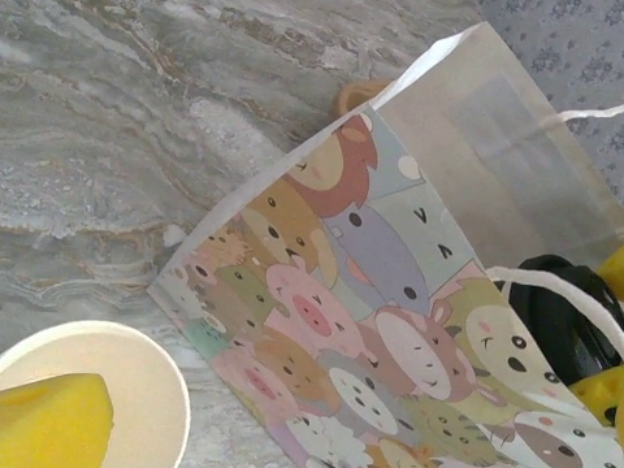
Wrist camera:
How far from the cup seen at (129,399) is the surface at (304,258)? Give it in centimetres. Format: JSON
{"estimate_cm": 11.8}

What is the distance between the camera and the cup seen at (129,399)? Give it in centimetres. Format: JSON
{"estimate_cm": 26.9}

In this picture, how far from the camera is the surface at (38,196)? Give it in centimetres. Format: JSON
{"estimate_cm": 36.3}

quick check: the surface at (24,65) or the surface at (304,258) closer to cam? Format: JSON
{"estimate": "surface at (304,258)"}

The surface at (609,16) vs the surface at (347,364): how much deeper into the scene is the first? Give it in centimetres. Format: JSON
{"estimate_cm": 43.3}

